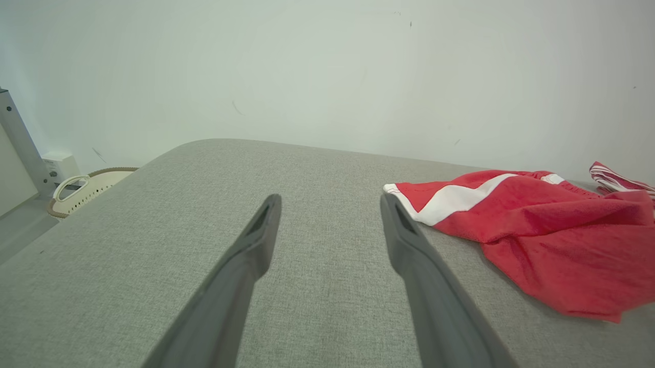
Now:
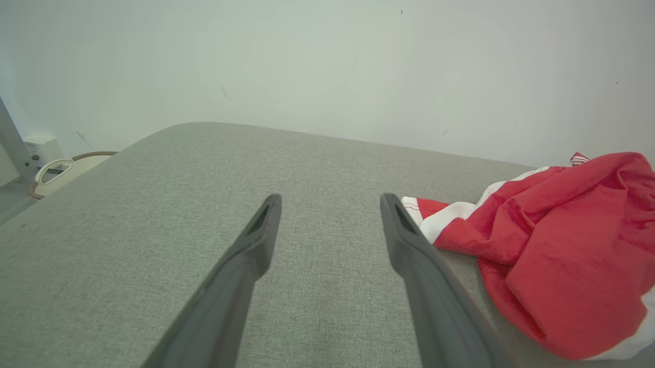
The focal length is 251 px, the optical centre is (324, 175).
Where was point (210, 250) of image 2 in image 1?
hidden
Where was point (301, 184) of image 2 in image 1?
[314, 204]
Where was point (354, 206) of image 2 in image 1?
[369, 227]
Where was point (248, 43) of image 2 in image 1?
[259, 59]
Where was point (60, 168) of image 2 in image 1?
[77, 184]
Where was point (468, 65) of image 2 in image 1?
[481, 74]
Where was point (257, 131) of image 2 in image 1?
[268, 147]
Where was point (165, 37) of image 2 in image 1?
[178, 55]
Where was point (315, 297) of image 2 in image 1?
[334, 328]
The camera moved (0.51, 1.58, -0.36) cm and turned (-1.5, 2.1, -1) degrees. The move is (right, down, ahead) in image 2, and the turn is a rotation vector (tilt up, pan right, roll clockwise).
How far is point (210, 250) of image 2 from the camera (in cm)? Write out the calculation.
Match in image 1: hidden, so can't triangulate
Depth by eye ≈ 21.3 cm
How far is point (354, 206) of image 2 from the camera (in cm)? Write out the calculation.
Match in image 1: (369, 227)
Lens distortion: small
Without the rotation = (369, 227) rotated by (1.5, -2.1, 1) degrees = (359, 221)
Shift in y = 221 - 206 = 15 px
Pixels from centre = 221 - 175 = 46 px
Depth = (focal length × move down - pixels from centre × move ahead) / shift = (251 × 1.58 - 46 × (-0.36)) / 15 = (396.58 - (-16.56)) / 15 = 413.14 / 15 = 27.5 cm
